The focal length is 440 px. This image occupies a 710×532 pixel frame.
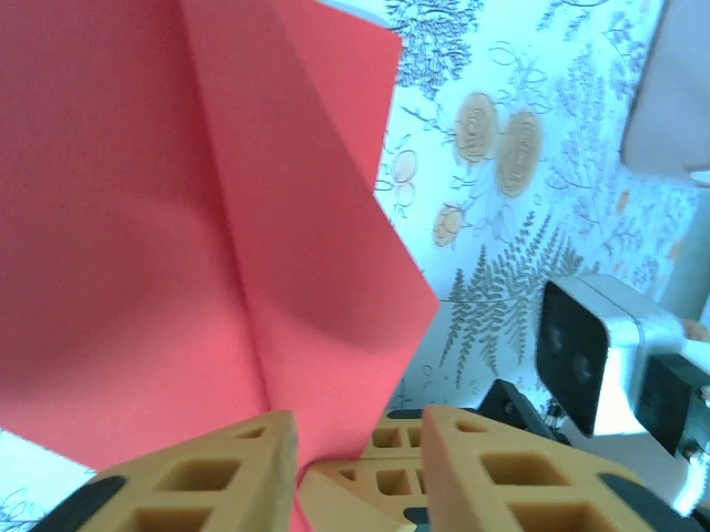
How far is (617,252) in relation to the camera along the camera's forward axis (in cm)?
35.3

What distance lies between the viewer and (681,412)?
116 millimetres

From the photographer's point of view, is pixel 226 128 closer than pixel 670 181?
Yes

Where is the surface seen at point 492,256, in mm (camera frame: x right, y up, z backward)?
(69, 5, -212)

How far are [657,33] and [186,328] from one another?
32.1cm

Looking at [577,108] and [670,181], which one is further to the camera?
[670,181]

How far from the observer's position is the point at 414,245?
0.549 ft

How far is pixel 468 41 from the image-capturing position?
0.154 m

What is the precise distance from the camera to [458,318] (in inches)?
8.16

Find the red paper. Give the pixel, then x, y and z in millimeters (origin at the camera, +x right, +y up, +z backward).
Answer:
(168,223), at (-42, 10, -101)

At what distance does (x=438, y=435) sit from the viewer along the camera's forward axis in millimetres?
77

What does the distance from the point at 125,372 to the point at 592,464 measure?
9.9 centimetres

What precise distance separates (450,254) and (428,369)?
56 mm

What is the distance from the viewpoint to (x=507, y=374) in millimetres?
269

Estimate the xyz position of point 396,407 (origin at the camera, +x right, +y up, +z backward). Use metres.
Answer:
(0.020, -0.063, -0.193)

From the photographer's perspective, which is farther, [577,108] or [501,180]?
[577,108]

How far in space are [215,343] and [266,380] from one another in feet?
0.065

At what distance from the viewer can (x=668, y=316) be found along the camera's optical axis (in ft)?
0.404
